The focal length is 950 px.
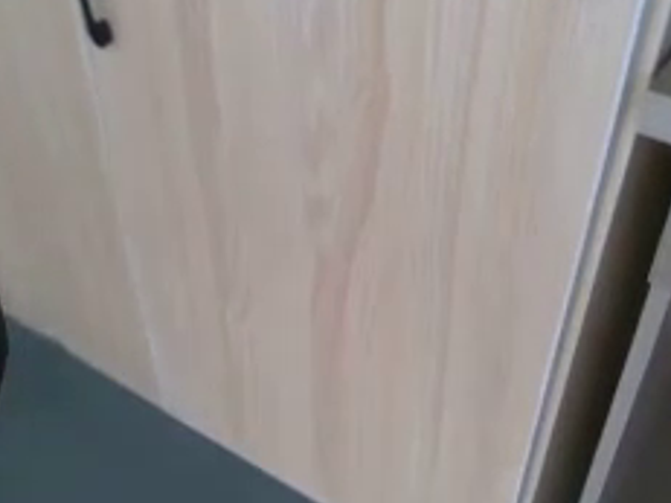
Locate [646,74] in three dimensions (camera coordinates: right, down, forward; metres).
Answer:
(0.169, -0.094, 0.548)

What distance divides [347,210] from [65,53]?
10.97 inches

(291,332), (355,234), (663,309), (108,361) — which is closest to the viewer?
(663,309)

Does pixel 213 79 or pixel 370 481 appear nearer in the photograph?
pixel 213 79

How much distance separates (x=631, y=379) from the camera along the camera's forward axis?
71.5 centimetres

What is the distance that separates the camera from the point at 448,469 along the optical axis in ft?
2.814

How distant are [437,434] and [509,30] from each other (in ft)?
1.294

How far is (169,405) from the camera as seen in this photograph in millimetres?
1087

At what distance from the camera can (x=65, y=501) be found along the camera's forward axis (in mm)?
1085

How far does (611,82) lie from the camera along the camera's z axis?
0.550 m

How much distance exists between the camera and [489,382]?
0.757 meters

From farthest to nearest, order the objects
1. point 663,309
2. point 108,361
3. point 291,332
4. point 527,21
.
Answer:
point 108,361 → point 291,332 → point 663,309 → point 527,21

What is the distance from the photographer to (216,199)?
80.3 centimetres

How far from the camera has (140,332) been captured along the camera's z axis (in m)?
1.024

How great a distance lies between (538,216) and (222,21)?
25.4cm

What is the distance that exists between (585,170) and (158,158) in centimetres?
37.2

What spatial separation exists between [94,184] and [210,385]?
9.81 inches

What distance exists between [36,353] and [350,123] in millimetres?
717

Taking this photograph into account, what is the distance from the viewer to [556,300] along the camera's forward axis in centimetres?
66.6

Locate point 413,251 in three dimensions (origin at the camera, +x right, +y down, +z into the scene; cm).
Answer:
(5.8, 0.3, 71.3)

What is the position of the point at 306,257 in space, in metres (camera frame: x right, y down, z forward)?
(-0.023, 0.007, 0.786)

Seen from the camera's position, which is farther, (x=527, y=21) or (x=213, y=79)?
(x=213, y=79)
